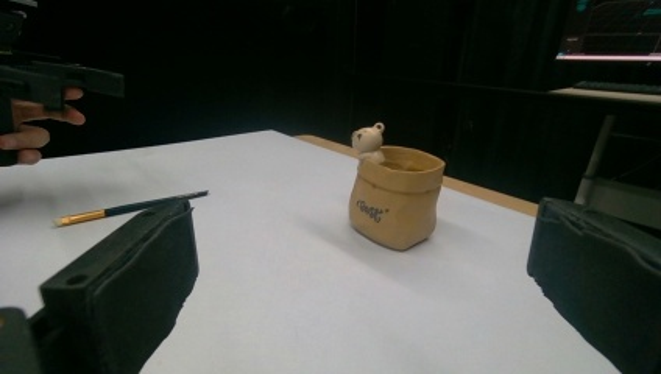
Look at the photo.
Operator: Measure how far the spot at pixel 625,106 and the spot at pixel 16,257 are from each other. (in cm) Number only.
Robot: 121.0
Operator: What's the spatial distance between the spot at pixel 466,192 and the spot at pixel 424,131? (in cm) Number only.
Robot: 115.1
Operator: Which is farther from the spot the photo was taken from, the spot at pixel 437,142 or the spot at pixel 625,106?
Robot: spot at pixel 437,142
